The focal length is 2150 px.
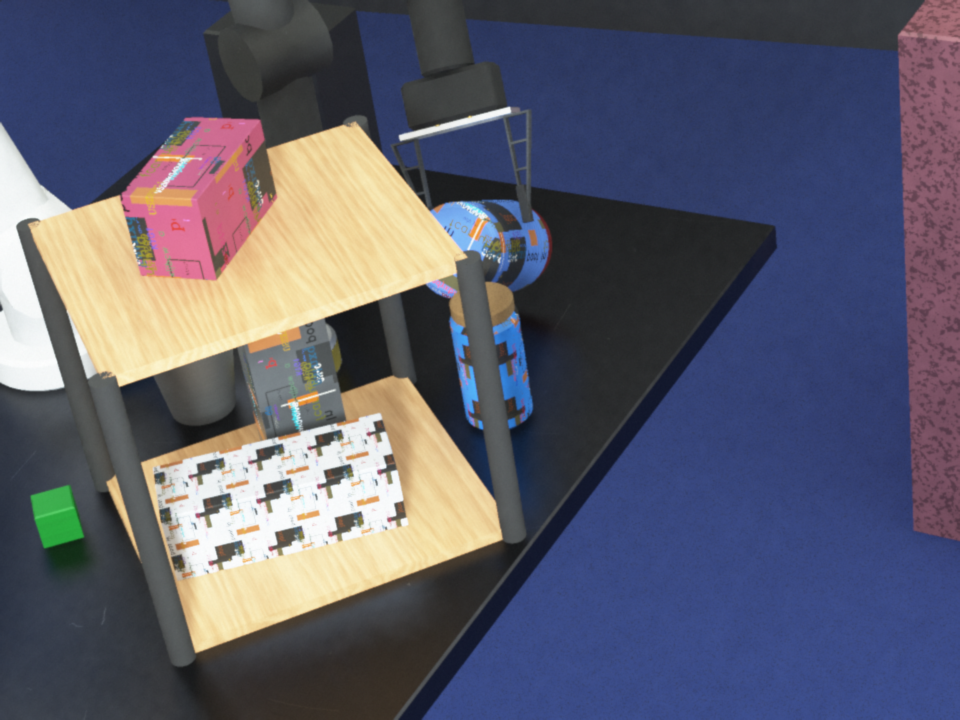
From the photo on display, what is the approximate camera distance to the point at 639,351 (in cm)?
200.1

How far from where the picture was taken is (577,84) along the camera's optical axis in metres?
4.484

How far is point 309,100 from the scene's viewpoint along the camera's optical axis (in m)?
2.221

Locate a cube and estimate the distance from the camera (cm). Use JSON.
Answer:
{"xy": [57, 516], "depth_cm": 186.5}

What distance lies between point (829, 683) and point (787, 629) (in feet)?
0.409

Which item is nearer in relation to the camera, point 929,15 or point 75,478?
point 75,478

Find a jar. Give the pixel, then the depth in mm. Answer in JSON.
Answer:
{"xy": [497, 242], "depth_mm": 1950}

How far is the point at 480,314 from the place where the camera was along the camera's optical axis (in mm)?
1668

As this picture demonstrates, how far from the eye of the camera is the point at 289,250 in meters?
1.695

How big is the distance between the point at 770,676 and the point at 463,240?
4.011ft

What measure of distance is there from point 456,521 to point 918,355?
4.390ft

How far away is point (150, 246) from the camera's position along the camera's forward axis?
1.673 meters

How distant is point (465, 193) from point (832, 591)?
3.576 ft

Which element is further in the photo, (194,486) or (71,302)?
(194,486)

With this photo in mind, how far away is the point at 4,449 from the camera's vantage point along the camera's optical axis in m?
2.013

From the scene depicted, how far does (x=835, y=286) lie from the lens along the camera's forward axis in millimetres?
3736

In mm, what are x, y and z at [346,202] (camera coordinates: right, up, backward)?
(-108, 128, -1745)

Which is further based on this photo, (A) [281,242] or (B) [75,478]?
(B) [75,478]

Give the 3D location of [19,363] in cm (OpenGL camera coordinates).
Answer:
(-44.3, -0.3, -207.0)
